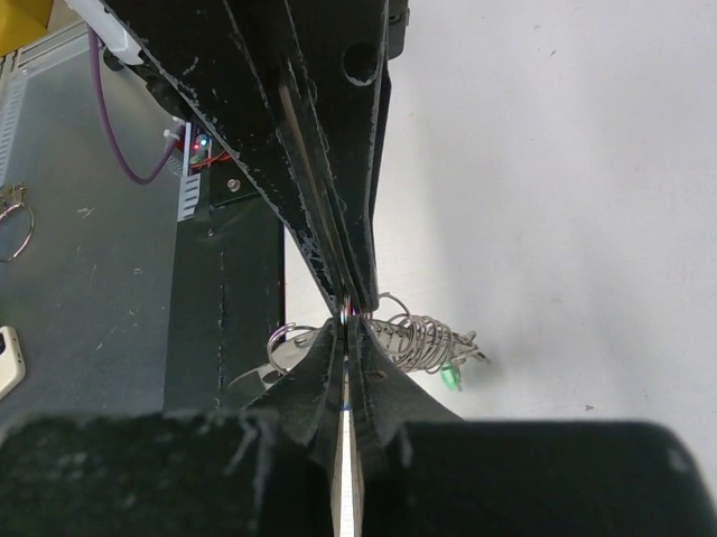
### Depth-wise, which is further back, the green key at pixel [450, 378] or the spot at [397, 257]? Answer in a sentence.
Of the pair the green key at pixel [450, 378] and the spot at [397, 257], the one farther out is the spot at [397, 257].

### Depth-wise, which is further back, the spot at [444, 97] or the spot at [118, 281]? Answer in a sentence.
Of the pair the spot at [444, 97] and the spot at [118, 281], the one farther out is the spot at [118, 281].

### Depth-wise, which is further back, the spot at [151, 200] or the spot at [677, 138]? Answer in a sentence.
Of the pair the spot at [151, 200] and the spot at [677, 138], the one farther out is the spot at [151, 200].

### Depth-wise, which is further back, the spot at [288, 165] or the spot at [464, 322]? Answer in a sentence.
Of the pair the spot at [288, 165] and the spot at [464, 322], the one farther out is the spot at [464, 322].

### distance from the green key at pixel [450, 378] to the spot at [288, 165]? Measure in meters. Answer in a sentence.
The straight-line distance between the green key at pixel [450, 378] and the spot at [288, 165] is 0.279 m.

